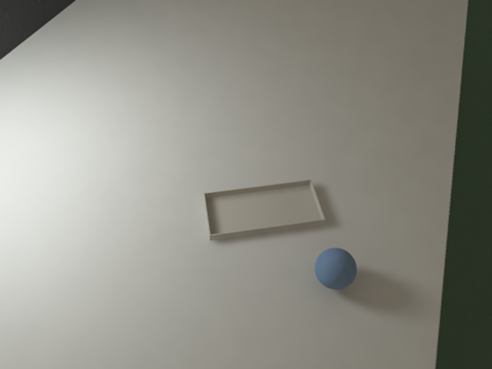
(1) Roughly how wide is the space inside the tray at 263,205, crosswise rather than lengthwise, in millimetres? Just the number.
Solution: 91
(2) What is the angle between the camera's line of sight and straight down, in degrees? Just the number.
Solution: 40
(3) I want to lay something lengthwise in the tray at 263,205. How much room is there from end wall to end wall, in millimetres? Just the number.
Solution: 200
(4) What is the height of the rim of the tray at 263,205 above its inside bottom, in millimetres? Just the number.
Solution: 14
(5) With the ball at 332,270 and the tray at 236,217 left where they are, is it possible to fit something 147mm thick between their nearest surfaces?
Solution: No.
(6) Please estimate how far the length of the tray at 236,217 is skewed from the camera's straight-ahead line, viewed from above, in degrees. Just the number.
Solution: 79
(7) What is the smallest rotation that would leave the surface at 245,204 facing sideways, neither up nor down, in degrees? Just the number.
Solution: 90
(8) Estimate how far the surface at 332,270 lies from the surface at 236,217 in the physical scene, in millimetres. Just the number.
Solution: 208
